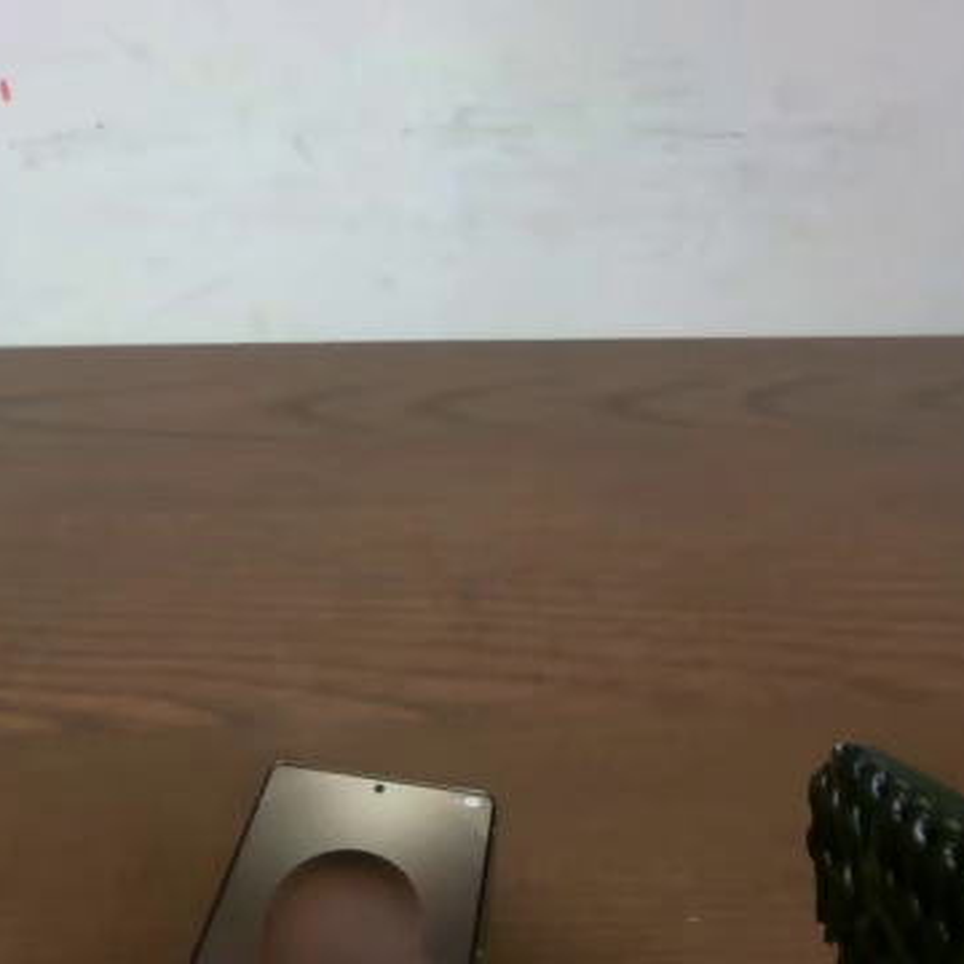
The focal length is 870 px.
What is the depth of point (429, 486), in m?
0.455
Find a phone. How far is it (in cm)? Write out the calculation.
Pixel: (354, 887)
Edges: (232, 862), (484, 891)
Size in the image = √((484 - 232)² + (891 - 862)²) = 254 px
Actual size ≈ 7.5 cm
Distance from the camera = focal length × actual size / size in the image = 870 × 7.5 / 254 = 25.7 cm
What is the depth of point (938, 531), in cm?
42.3
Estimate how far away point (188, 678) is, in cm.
33.5
